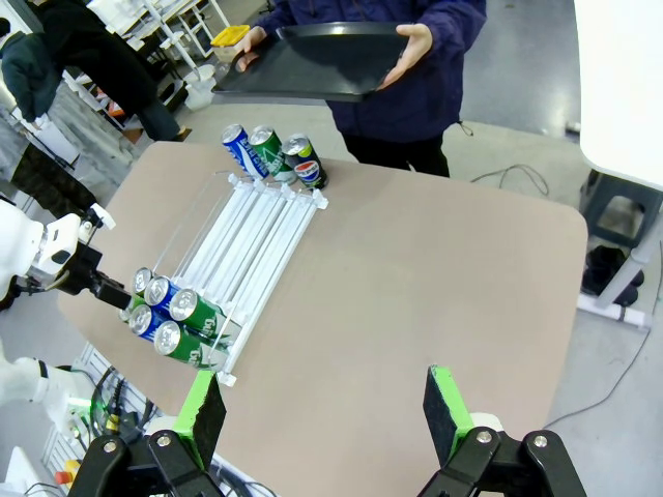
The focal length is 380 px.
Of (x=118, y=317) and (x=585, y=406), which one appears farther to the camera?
(x=585, y=406)

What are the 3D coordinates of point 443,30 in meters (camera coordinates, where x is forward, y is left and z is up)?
(0.516, -0.181, 0.367)

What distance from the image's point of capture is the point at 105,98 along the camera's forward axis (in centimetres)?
277.1

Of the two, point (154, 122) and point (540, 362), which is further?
point (154, 122)

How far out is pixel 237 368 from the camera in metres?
0.611

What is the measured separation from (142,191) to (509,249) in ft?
3.035

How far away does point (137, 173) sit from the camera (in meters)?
1.020

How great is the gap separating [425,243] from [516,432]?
326mm

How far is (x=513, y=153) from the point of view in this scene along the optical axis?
1659mm

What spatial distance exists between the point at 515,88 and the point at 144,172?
6.414 feet

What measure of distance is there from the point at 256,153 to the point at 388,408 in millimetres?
505

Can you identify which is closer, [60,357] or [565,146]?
[565,146]

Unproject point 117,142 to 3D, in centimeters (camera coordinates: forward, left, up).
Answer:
(205.1, 135.7, 72.9)

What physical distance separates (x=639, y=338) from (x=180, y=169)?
1.698m

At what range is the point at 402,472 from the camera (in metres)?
0.456

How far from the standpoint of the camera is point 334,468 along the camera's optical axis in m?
0.487

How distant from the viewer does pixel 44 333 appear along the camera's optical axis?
2233 millimetres

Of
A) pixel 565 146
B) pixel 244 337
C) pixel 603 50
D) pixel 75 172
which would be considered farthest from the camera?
pixel 75 172

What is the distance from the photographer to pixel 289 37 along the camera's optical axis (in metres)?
0.672

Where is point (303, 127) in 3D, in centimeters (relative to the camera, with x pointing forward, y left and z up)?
(219.5, 17.6, 78.5)

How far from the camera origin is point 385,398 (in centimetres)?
51.3

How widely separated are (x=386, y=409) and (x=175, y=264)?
537mm

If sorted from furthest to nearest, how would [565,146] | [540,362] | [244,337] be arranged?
1. [565,146]
2. [244,337]
3. [540,362]
